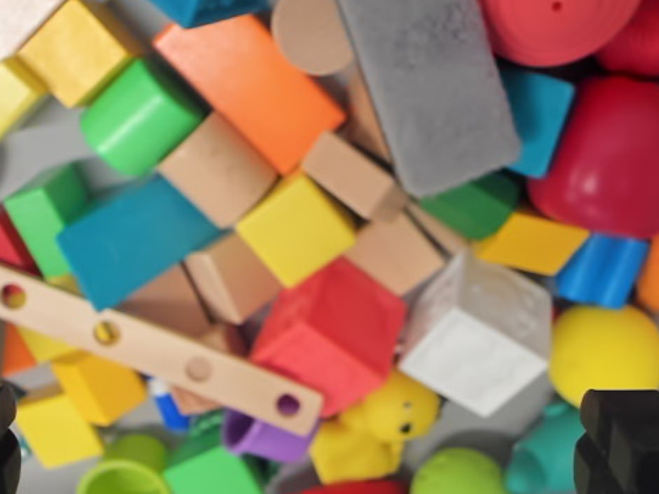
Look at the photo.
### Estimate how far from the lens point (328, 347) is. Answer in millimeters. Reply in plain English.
The distance from the camera to point (328, 347) is 346 mm.

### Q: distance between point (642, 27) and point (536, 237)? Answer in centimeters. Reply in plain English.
Measured point to point, point (642, 27) and point (536, 237) are 10.7 cm apart.

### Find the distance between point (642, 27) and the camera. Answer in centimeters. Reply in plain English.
From the lens, point (642, 27) is about 31.6 cm away.

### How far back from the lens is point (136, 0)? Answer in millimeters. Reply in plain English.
The distance between the lens and point (136, 0) is 346 mm.

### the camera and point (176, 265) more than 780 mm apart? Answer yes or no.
no

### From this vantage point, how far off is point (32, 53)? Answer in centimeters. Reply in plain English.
Point (32, 53) lies at roughly 32.7 cm from the camera.

